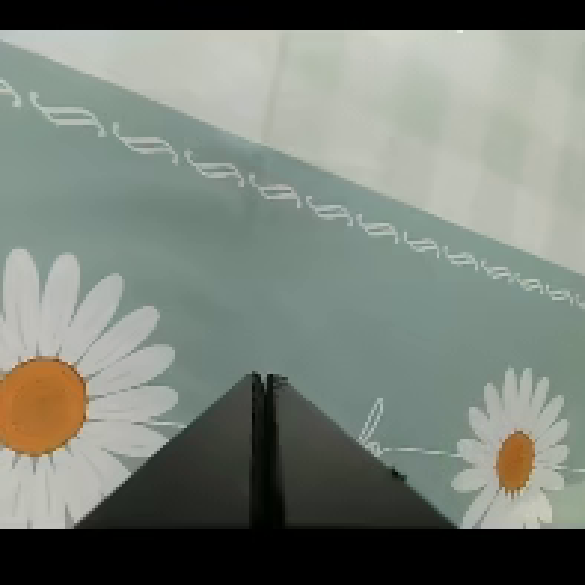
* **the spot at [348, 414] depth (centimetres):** 37.2
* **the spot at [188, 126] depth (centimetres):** 31.1
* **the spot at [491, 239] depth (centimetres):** 43.9
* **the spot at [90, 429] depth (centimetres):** 28.7
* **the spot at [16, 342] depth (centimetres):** 26.8
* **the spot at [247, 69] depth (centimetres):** 32.8
